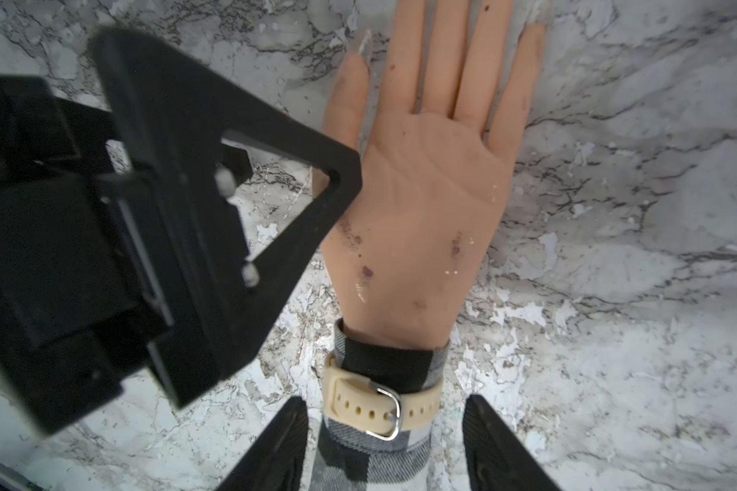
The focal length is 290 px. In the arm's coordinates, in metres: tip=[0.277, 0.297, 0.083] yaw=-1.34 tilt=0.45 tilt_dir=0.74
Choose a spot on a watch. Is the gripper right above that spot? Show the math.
Watch: pixel (355, 403)
Spot straight below the gripper: (392, 378)
Offset right in the picture ≈ -0.014 m
Offset up in the picture ≈ -0.009 m
Picture right, in the arm's axes = (cos(yaw), sin(yaw)) = (cos(-1.34), sin(-1.34)) = (0.229, -0.973)
Picture up, in the arm's axes = (-sin(yaw), cos(yaw)) = (0.973, 0.229)
Move = offset right · picture right + offset up · picture up = -0.014 · (0.229, -0.973) + (-0.009) · (0.973, 0.229) = (-0.012, 0.012) m
Target = tip + move = (0.277, 0.297) + (-0.012, 0.012) = (0.265, 0.309) m
Distance to move = √((-0.012)² + 0.012²) = 0.017 m
Lined up (within 0.02 m)? 0.017 < 0.02, so yes
